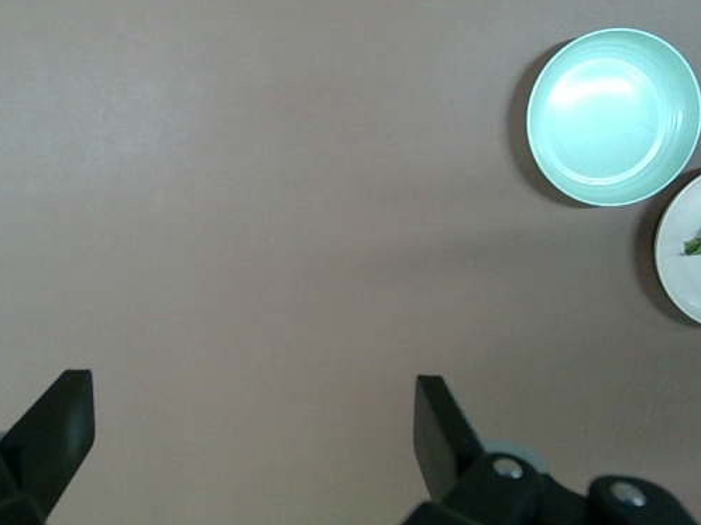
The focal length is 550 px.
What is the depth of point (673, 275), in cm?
63.8
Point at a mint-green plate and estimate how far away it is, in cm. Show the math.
Location: (615, 100)
Endpoints: (614, 28), (614, 205)
Size in the image = 205 − 28 = 177 px
Real size ≈ 19.7 cm
Distance = focal length × real size / size in the image = 550 × 19.7 / 177 = 61.2 cm
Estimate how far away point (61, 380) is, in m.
0.142
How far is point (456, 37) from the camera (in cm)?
62.3
